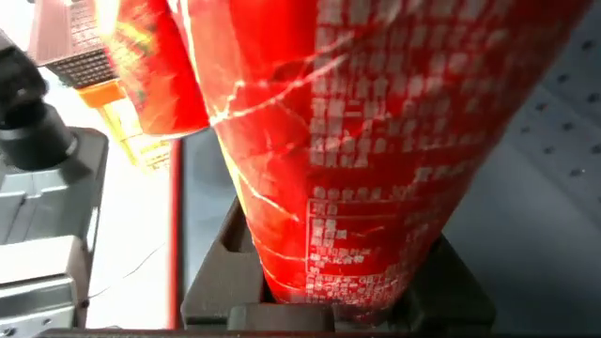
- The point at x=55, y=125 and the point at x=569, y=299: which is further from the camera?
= point at x=55, y=125
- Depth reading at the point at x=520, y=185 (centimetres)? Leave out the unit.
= 25.5
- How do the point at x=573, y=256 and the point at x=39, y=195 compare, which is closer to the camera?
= point at x=573, y=256
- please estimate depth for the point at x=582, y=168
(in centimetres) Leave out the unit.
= 21.9
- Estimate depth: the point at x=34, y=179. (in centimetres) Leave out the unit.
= 42.7
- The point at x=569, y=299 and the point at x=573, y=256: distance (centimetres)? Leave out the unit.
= 3.3
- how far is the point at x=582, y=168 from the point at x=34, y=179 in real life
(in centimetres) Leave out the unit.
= 61.7
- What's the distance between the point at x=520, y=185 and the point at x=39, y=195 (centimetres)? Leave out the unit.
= 57.1
